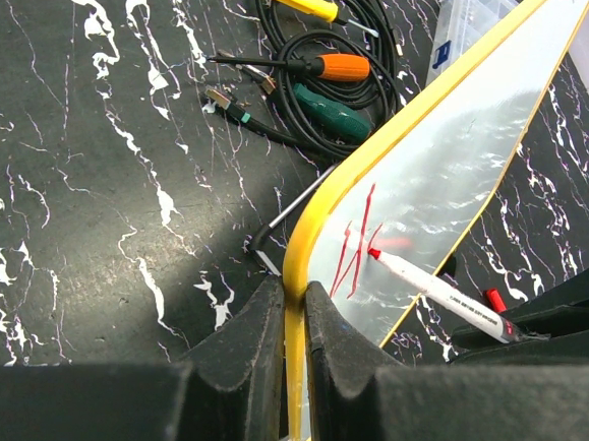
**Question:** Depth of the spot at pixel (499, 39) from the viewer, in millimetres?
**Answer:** 179 mm

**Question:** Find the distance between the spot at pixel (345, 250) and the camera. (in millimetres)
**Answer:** 157 mm

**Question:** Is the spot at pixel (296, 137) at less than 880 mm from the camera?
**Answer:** yes

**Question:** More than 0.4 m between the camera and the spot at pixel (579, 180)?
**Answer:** yes

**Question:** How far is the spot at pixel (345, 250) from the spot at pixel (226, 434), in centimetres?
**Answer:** 11.4 cm

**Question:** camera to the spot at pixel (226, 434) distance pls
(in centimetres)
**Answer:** 4.6 cm

